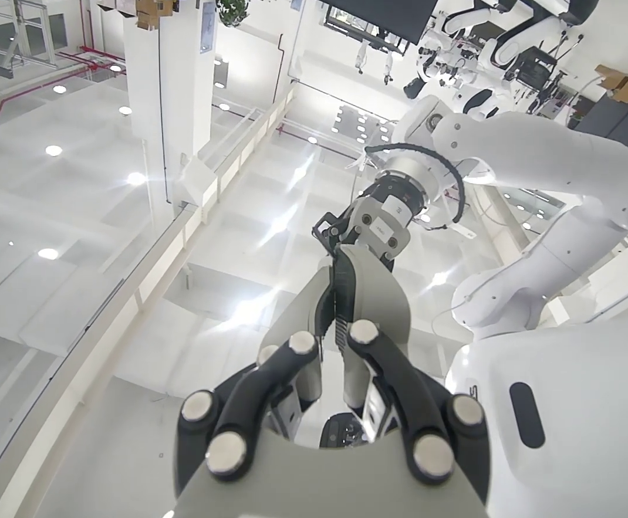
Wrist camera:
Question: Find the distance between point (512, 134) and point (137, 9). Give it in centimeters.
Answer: Just about 474.9 centimeters.

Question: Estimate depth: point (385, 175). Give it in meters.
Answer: It's roughly 0.334 meters from the lens.

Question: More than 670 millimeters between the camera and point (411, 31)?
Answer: yes

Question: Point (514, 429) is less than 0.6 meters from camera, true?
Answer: yes

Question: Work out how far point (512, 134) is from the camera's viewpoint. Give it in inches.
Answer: Roughly 12.9 inches from the viewpoint.

